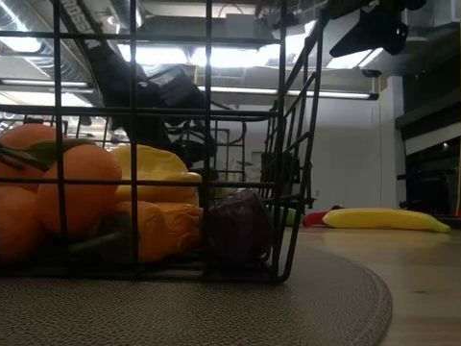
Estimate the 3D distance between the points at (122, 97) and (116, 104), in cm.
1.5
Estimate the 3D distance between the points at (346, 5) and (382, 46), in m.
0.10
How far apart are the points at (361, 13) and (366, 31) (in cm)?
2.8
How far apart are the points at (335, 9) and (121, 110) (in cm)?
33.2
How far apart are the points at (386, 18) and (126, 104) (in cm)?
36.4
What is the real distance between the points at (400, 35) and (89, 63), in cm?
41.1
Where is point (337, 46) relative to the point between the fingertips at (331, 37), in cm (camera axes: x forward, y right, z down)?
2.8, 1.7, 0.0
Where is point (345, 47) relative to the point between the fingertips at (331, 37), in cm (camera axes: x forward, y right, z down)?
2.4, 2.5, 0.2
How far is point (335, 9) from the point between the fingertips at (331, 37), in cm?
3.7
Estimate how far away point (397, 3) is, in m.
0.35
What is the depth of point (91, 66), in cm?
44.3
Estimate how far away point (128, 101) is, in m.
0.46
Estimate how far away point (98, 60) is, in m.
0.45
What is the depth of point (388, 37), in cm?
36.5
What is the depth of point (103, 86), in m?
0.44
